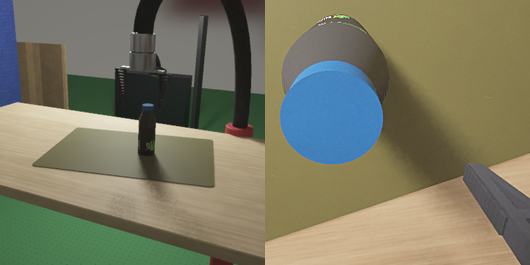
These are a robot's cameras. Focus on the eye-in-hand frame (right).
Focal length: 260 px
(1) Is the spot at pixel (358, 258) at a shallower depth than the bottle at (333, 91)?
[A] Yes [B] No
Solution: [B]
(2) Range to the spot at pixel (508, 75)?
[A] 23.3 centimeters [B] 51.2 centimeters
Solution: [A]
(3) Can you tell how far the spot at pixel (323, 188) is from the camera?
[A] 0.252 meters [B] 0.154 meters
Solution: [A]
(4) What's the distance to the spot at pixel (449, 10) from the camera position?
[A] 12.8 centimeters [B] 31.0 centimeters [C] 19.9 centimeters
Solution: [C]
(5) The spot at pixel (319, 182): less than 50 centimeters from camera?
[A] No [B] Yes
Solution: [B]
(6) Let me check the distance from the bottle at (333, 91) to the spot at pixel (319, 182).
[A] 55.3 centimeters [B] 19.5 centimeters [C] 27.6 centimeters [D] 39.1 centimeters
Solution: [B]
